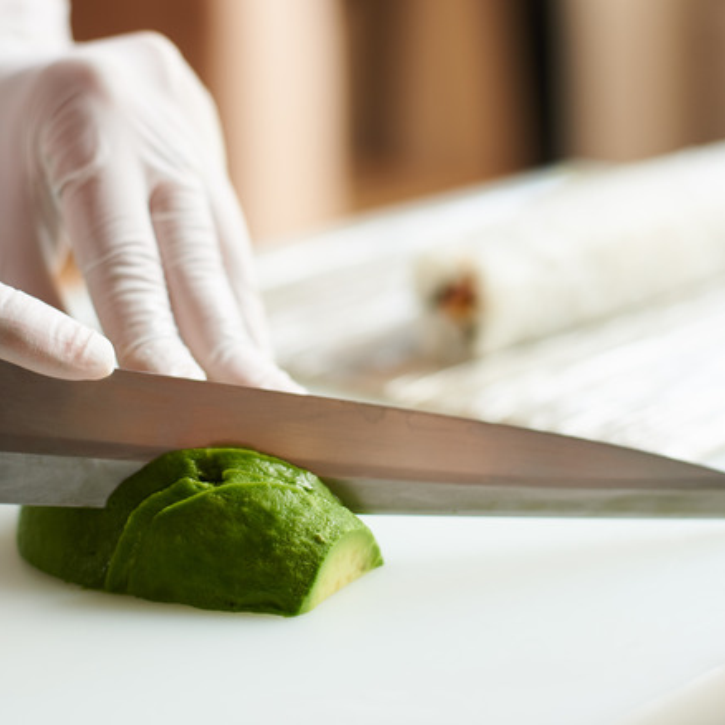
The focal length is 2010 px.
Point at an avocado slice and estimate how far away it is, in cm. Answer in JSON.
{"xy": [207, 535], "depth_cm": 45.2}
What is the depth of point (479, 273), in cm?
66.6
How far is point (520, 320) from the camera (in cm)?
66.7
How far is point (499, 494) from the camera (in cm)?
48.5
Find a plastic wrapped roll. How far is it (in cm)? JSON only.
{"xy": [638, 235], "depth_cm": 70.9}
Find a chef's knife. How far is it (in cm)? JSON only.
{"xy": [153, 417], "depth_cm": 46.6}
